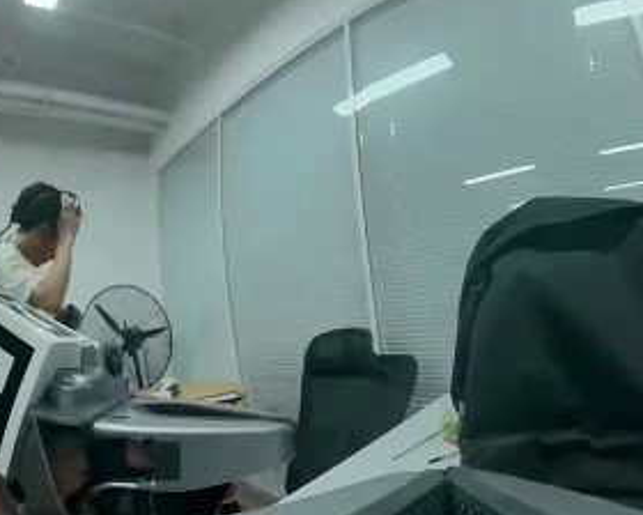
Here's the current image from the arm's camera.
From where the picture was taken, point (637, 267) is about 0.2 meters away.
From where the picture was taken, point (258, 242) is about 1.9 meters away.
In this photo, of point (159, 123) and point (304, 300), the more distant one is point (159, 123).
